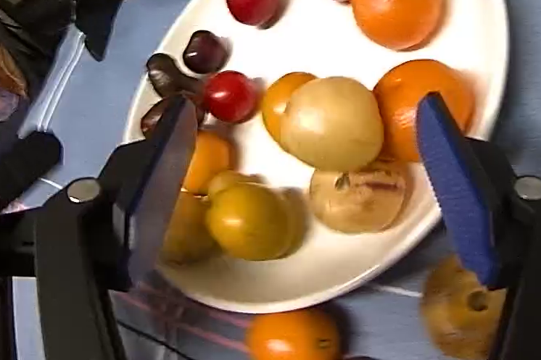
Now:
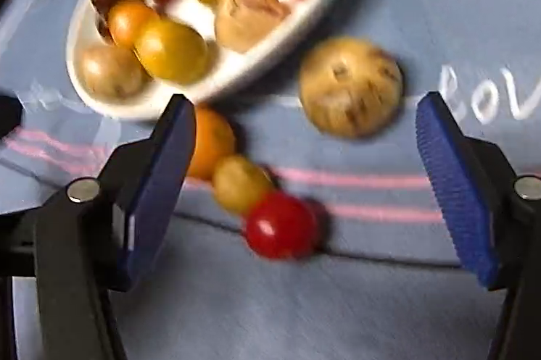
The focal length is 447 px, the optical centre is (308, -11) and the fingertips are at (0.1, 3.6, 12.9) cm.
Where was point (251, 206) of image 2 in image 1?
out of view
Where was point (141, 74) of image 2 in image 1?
[213, 243]
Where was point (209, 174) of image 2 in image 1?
out of view
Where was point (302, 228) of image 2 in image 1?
out of view
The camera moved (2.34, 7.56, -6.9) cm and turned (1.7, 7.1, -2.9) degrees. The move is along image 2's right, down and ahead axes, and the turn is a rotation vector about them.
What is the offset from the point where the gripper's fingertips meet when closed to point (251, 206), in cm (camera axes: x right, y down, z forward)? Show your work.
Same point in image 1: out of view, so can't triangulate
Estimated depth ≈ 17.8 cm
Right of the camera ≈ -2.5 cm
Down from the camera ≈ 9.5 cm
From the fingertips = (right, down, depth) - fingertips = (-2.5, 9.5, 17.8) - (0.1, 3.6, 12.9) = (-2.6, 5.9, 4.9) cm
If I closed now, would that point be between the fingertips? no
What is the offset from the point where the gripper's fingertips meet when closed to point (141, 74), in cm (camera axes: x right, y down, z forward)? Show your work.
Same point in image 1: (213, 243)
Lens distortion: too large to triangulate
Estimated depth ≈ 26.6 cm
Right of the camera ≈ -10.6 cm
Down from the camera ≈ 5.4 cm
From the fingertips = (right, down, depth) - fingertips = (-10.6, 5.4, 26.6) - (0.1, 3.6, 12.9) = (-10.7, 1.8, 13.7) cm
If I closed now, would that point be between the fingertips? no
